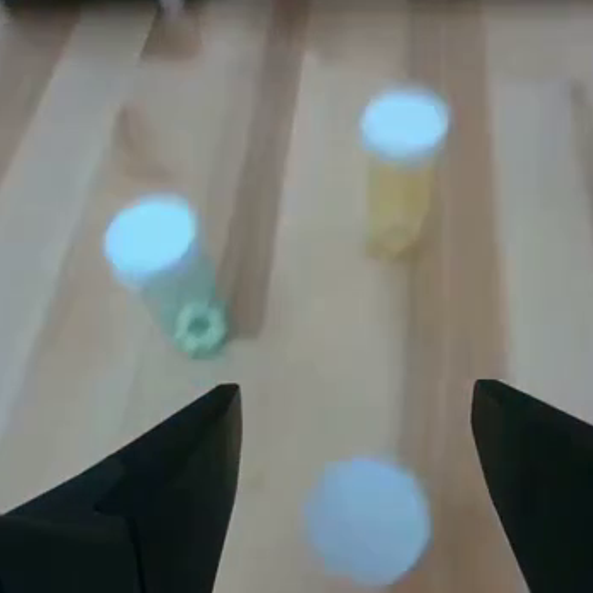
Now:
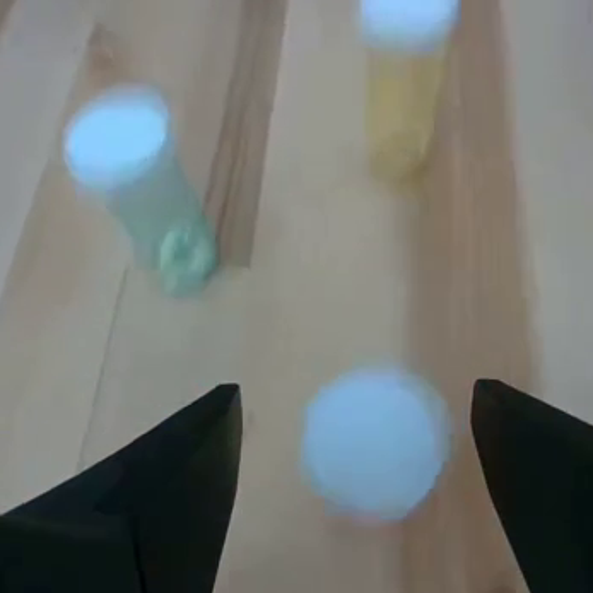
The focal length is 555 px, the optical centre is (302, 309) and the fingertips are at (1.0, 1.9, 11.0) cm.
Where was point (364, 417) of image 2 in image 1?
[357, 496]
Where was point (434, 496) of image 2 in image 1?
[421, 566]
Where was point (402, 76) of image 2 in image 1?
[397, 181]
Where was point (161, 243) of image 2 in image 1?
[180, 312]
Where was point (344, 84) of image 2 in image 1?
[347, 171]
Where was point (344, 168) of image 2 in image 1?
[346, 247]
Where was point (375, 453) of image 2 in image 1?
[365, 530]
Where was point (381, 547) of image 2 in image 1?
out of view
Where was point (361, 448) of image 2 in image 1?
[354, 524]
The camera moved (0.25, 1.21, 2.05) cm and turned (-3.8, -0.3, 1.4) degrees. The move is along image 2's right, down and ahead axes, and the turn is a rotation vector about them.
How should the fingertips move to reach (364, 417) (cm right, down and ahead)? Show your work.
In image 1: (357, 496)
Lens distortion: small
Corrected for the turn = (357, 496) rotated by (3.8, 0.3, -1.4) degrees = (363, 455)
Parallax in y = 455 - 417 = 38 px
Pixels from centre = 455 - 309 = 146 px
Depth = (focal length * move down - pixels from centre * move ahead) / parallax = (555 * 1.21 - 146 * 2.05) / 38 = (671.55 - 299.3) / 38 = 372.25 / 38 = 9.8 cm
Right of the camera = (x - centre x) * depth / focal length = (364 - 302) * 9.8 / 555 = 1.1 cm
Down from the camera = (y - centre y) * depth / focal length = (417 - 309) * 9.8 / 555 = 1.9 cm
From the fingertips = (right, down, depth) - fingertips = (1.1, 1.9, 9.8) - (1.0, 1.9, 11.0) = (0.1, 0.0, -1.2) cm
Is that point where the fingertips would close? yes
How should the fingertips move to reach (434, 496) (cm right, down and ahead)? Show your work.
In image 1: (421, 566)
Lens distortion: small, but the shift is too small to rely on once the turn is undone
Estimated depth ≈ 15.1 cm
Right of the camera = (x - centre x) * depth / focal length = (434 - 302) * 15.1 / 555 = 3.6 cm
Down from the camera = (y - centre y) * depth / focal length = (496 - 309) * 15.1 / 555 = 5.1 cm
From the fingertips = (right, down, depth) - fingertips = (3.6, 5.1, 15.1) - (1.0, 1.9, 11.0) = (2.6, 3.2, 4.1) cm
Is that point where the fingertips would close? no
